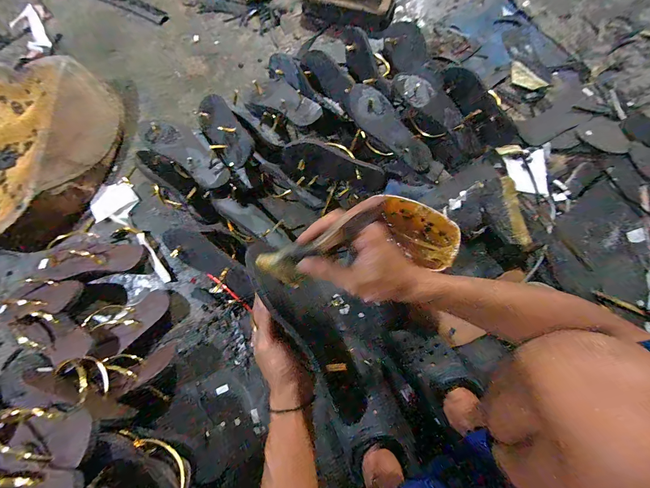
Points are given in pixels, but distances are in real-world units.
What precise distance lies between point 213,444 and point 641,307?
865 millimetres

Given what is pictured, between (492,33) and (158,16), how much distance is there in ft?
3.059

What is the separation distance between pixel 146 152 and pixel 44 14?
0.665 metres

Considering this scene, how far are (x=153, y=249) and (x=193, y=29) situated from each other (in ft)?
2.122

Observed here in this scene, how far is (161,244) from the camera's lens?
641mm

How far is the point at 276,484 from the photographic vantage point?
296 millimetres

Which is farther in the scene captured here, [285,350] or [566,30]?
[566,30]

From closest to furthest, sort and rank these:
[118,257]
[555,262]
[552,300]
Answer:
1. [552,300]
2. [555,262]
3. [118,257]

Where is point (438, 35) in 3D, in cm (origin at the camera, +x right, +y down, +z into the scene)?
(30.5, -55.7, 75.3)

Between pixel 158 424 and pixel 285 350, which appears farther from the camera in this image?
pixel 158 424

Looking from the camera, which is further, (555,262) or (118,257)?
(118,257)

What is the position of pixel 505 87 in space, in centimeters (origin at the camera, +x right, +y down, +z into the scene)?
(45.6, -39.5, 70.9)

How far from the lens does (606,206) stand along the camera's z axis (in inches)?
24.11

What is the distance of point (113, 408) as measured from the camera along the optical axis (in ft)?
1.502

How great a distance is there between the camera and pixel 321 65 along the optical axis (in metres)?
0.669

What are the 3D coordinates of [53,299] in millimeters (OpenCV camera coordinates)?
(-551, 112, 570)

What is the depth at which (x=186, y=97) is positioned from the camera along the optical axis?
2.479 feet

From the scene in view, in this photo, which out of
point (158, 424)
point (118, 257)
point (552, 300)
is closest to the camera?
point (552, 300)

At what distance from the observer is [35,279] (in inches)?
23.77

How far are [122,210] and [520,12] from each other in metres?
1.135

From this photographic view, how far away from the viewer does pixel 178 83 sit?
764 mm

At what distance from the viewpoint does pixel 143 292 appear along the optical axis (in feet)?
2.069

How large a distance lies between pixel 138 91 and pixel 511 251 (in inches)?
38.84
